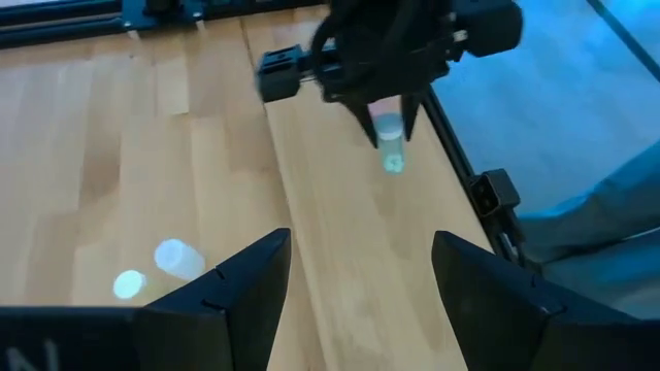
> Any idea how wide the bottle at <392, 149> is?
Roughly 2.4 centimetres.
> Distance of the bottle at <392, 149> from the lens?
Approximately 30.8 centimetres.
